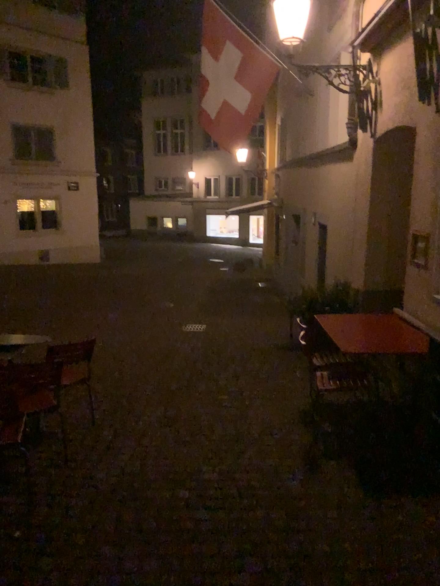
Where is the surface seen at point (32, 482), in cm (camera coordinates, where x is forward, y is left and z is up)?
(300, 115, -121)

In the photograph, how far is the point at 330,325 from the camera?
14.4 ft

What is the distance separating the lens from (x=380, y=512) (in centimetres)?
266

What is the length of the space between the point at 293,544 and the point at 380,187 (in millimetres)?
3537

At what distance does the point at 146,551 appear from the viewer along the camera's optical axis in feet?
7.79

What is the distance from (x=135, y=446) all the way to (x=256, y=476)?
977 mm

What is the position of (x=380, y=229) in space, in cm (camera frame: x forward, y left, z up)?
(489, -162, 58)

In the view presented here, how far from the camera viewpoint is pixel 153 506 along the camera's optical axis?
9.14 feet

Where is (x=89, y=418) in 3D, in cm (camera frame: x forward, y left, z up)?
(410, 109, -112)

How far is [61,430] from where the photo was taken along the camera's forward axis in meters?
3.84

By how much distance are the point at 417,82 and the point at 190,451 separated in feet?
11.1

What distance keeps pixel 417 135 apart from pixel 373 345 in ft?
6.45

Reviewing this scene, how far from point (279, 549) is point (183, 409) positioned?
2.04m

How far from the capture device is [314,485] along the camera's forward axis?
9.72ft

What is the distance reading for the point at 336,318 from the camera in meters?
4.53

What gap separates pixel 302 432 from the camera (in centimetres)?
374

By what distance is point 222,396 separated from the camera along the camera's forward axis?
4.64 metres
